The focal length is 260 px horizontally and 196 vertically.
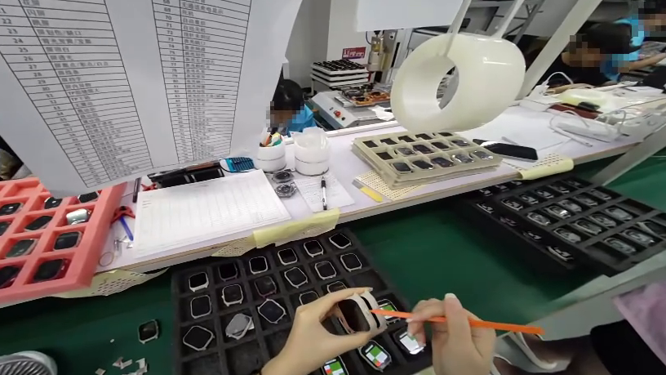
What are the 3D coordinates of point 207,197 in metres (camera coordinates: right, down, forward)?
(-0.286, 0.030, 0.560)

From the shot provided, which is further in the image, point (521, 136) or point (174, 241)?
point (521, 136)

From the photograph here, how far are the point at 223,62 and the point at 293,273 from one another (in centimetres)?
53.7

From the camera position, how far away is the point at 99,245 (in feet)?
1.392

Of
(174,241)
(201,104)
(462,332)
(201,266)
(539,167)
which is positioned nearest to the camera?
(201,104)

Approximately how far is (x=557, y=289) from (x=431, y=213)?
36.4 cm

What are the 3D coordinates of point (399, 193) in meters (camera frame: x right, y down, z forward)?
(0.150, 0.018, 0.634)

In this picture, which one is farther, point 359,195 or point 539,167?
point 539,167

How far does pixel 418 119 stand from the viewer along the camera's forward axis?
0.323 m

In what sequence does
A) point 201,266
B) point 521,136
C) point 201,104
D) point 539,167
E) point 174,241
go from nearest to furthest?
1. point 201,104
2. point 174,241
3. point 201,266
4. point 539,167
5. point 521,136

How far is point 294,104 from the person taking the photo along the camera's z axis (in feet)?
3.406

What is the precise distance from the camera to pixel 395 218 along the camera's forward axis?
77.9cm

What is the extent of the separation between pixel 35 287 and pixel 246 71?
529 millimetres

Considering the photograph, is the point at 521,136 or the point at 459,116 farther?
the point at 521,136

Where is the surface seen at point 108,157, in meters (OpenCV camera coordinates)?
(-0.197, -0.035, 0.203)

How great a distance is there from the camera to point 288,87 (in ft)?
3.266

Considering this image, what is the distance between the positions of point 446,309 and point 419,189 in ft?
1.413

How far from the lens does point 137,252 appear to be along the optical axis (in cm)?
43.4

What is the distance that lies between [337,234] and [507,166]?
498 mm

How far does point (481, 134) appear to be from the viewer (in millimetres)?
890

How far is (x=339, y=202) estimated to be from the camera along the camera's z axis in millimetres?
583

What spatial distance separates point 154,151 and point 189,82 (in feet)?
0.316

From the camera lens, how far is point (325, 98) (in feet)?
4.524
